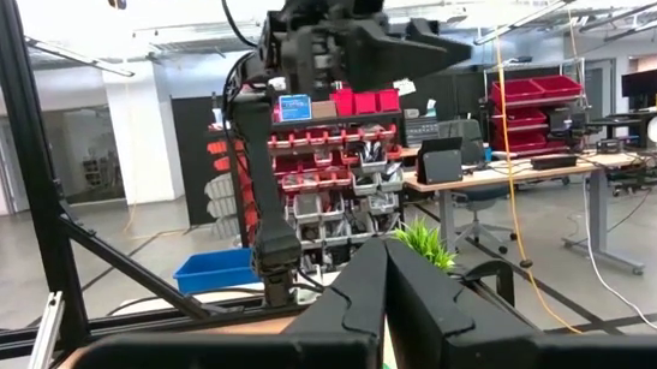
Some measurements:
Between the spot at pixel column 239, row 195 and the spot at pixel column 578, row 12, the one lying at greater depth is the spot at pixel column 578, row 12.
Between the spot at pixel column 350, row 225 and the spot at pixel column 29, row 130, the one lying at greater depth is the spot at pixel column 350, row 225.
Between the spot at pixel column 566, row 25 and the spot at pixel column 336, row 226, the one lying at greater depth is the spot at pixel column 566, row 25.
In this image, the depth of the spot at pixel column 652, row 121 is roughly three hundred seventy-one centimetres.
